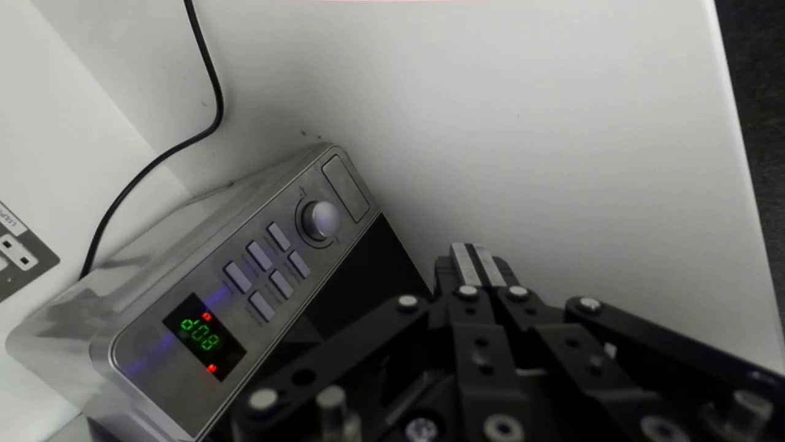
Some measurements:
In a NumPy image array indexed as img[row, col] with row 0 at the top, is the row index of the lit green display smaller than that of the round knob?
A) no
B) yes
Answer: A)
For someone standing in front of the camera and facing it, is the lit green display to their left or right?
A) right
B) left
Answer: A)
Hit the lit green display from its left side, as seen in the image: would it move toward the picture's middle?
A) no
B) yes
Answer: B)
